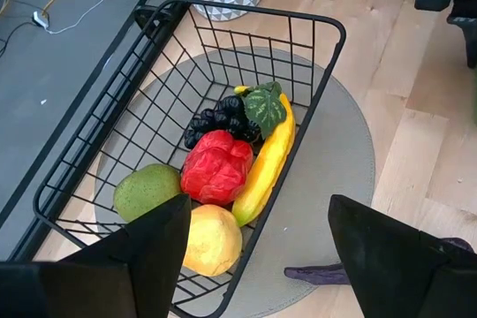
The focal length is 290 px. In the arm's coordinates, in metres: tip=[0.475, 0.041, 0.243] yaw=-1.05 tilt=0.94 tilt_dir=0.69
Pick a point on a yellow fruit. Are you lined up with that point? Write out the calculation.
Yellow fruit: pixel (212, 240)
Going straight down, the gripper lands at: (293, 296)
Offset right in the picture ≈ -0.065 m
Offset up in the picture ≈ 0.038 m
Picture right, in the arm's axes = (cos(yaw), sin(yaw)) = (cos(-1.05), sin(-1.05)) = (0.498, -0.867)
Picture up, in the arm's axes = (-sin(yaw), cos(yaw)) = (0.867, 0.498)
Move = offset right * picture right + offset up * picture up = -0.065 * (0.498, -0.867) + 0.038 * (0.867, 0.498) = (0.001, 0.075) m
Goal = tip + move = (0.475, 0.041) + (0.001, 0.075) = (0.476, 0.116) m
Distance to move = sqrt(0.001^2 + 0.075^2) = 0.075 m
Lined up (within 0.02 m)? 0.075 >= 0.02, so no
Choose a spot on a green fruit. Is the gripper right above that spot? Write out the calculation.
Green fruit: pixel (147, 191)
Going straight down, the gripper lands at: (293, 296)
Offset right in the picture ≈ -0.142 m
Offset up in the picture ≈ 0.099 m
Picture right, in the arm's axes = (cos(yaw), sin(yaw)) = (cos(-1.05), sin(-1.05)) = (0.498, -0.867)
Picture up, in the arm's axes = (-sin(yaw), cos(yaw)) = (0.867, 0.498)
Move = offset right * picture right + offset up * picture up = -0.142 * (0.498, -0.867) + 0.099 * (0.867, 0.498) = (0.015, 0.172) m
Goal = tip + move = (0.475, 0.041) + (0.015, 0.172) = (0.490, 0.213) m
Distance to move = sqrt(0.015^2 + 0.172^2) = 0.173 m
Lined up (within 0.02 m)? 0.173 >= 0.02, so no
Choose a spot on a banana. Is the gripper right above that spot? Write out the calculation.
Banana: pixel (267, 168)
Going straight down, the gripper lands at: (293, 296)
Offset right in the picture ≈ -0.012 m
Offset up in the picture ≈ 0.122 m
Picture right, in the arm's axes = (cos(yaw), sin(yaw)) = (cos(-1.05), sin(-1.05)) = (0.498, -0.867)
Picture up, in the arm's axes = (-sin(yaw), cos(yaw)) = (0.867, 0.498)
Move = offset right * picture right + offset up * picture up = -0.012 * (0.498, -0.867) + 0.122 * (0.867, 0.498) = (0.100, 0.071) m
Goal = tip + move = (0.475, 0.041) + (0.100, 0.071) = (0.575, 0.112) m
Distance to move = sqrt(0.100^2 + 0.071^2) = 0.123 m
Lined up (within 0.02 m)? 0.123 >= 0.02, so no
